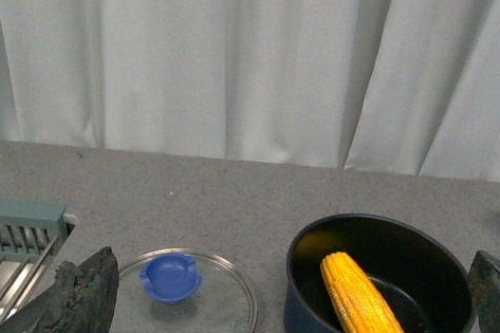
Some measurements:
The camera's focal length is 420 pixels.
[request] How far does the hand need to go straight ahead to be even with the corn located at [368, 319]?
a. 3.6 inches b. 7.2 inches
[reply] b
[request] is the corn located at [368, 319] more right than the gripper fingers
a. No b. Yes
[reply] b
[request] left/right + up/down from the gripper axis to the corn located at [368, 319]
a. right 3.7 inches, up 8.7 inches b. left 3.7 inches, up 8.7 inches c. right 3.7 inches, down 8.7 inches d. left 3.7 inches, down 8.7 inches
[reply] c
